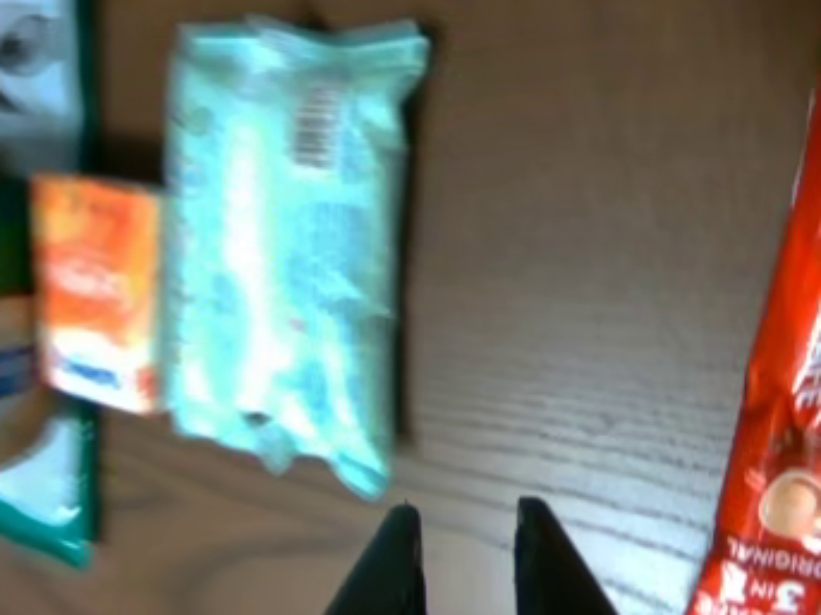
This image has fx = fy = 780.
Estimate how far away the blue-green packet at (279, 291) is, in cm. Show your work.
True span ~ 13.3 cm
Edges: (264, 463), (302, 32)
Apparent span = sqrt((302 - 264)**2 + (463 - 32)**2) = 433 px
Distance = focal length * true span / apparent span = 780 * 13.3 / 433 = 24.0 cm
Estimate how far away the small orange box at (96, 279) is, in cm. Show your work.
True span ~ 7.4 cm
Edges: (96, 180), (96, 400)
Apparent span = 400 - 180 = 220 px
Distance = focal length * true span / apparent span = 780 * 7.4 / 220 = 26.2 cm
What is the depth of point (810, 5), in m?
0.180
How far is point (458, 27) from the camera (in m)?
0.217
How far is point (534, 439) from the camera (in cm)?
22.4
